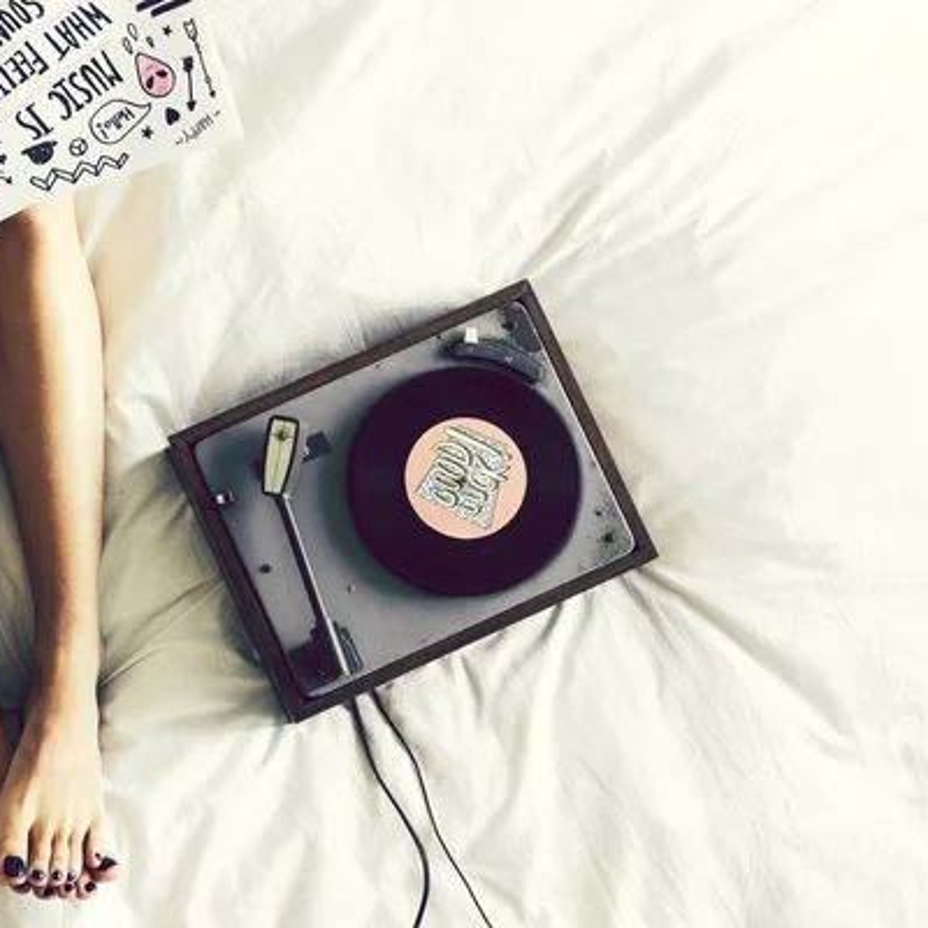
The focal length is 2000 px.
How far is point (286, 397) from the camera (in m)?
1.529
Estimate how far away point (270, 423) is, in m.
1.492
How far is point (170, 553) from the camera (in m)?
1.544
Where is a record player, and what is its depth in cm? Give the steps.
Position in the image: (409, 499)
Edge pixels: (228, 583), (595, 421)
Size in pixels = √((595 − 228)² + (583 − 421)²) = 401 px
Physical size ≈ 30.4 cm
Distance from the camera = focal length × physical size / size in pixels = 2000 × 30.4 / 401 = 151.6 cm
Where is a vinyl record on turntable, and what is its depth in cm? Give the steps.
Position in the image: (462, 481)
Edge pixels: (349, 460), (576, 502)
Size in pixels = √((576 − 349)² + (502 − 460)²) = 231 px
Physical size ≈ 17.6 cm
Distance from the camera = focal length × physical size / size in pixels = 2000 × 17.6 / 231 = 152.4 cm
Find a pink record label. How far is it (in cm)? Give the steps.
Position in the image: (465, 479)
Edge pixels: (414, 448), (518, 509)
Size in pixels = √((518 − 414)² + (509 − 448)²) = 121 px
Physical size ≈ 9.2 cm
Distance from the camera = focal length × physical size / size in pixels = 2000 × 9.2 / 121 = 152.1 cm
